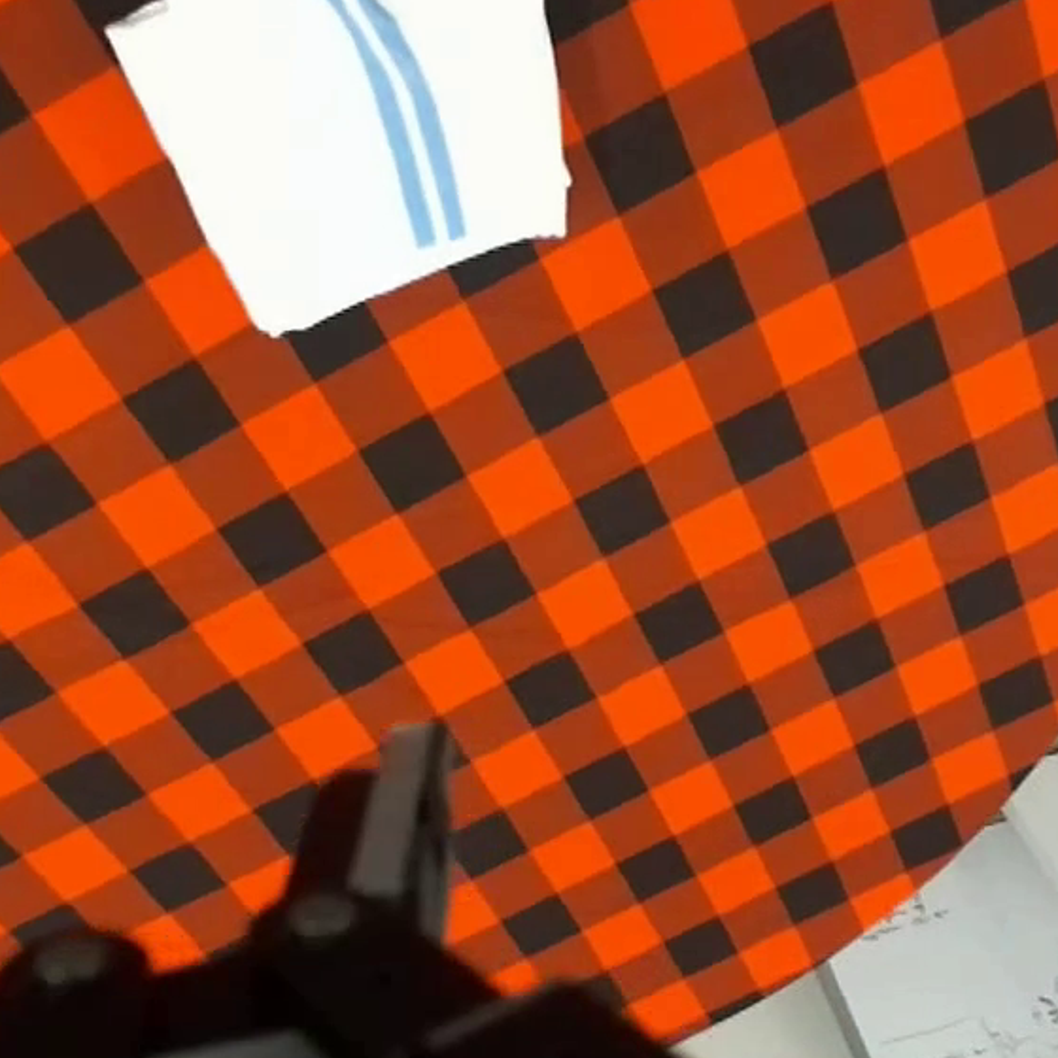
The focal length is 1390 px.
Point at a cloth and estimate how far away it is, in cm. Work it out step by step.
Pixel: (373, 127)
Edge pixels: (161, 146), (556, 82)
Size in pixels = sqrt((556 - 161)^2 + (146 - 82)^2) = 400 px
Real size: about 16.6 cm
Distance = focal length * real size / size in pixels = 1390 * 16.6 / 400 = 57.7 cm
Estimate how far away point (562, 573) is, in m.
0.740
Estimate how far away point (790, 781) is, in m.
0.852
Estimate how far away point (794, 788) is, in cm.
85.7
